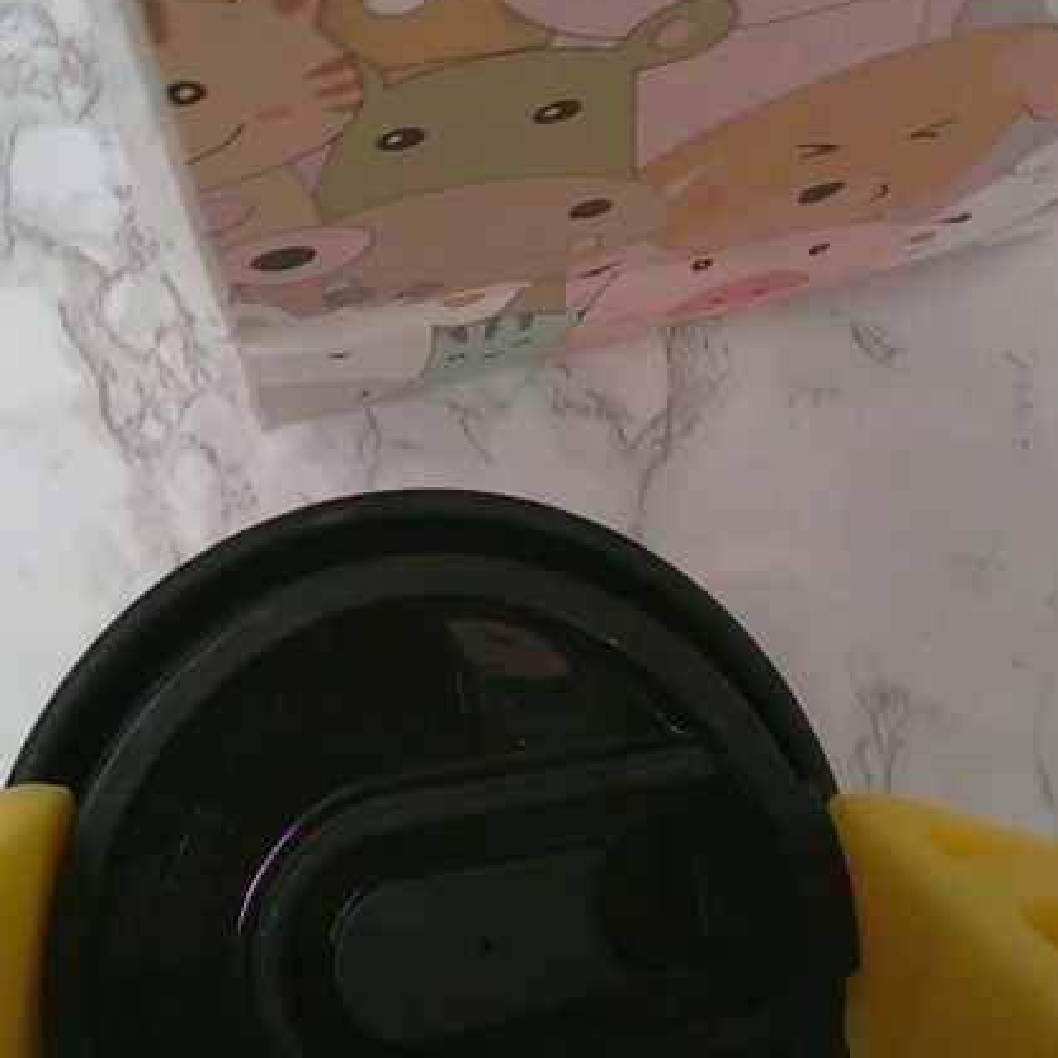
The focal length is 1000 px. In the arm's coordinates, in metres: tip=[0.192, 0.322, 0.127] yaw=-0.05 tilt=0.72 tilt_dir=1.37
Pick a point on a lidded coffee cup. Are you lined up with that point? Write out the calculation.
Lidded coffee cup: at (445, 726)
Spot straight below the gripper: (448, 836)
Offset right in the image ≈ 0.000 m
Offset up in the image ≈ 0.010 m
Image right, in the arm's axes = (cos(yaw), sin(yaw)) = (cos(-0.05), sin(-0.05)) = (0.999, -0.050)
Image up, in the arm's axes = (-sin(yaw), cos(yaw)) = (0.050, 0.999)
Move = offset right × image right + offset up × image up = 0.000 × (0.999, -0.050) + 0.010 × (0.050, 0.999) = (0.001, 0.010) m
New position = tip + move = (0.192, 0.322) + (0.001, 0.010) = (0.193, 0.332) m
Length of the move = √(0.001² + 0.010²) = 0.010 m
Lined up (within 0.02 m)? 0.010 < 0.02, so yes
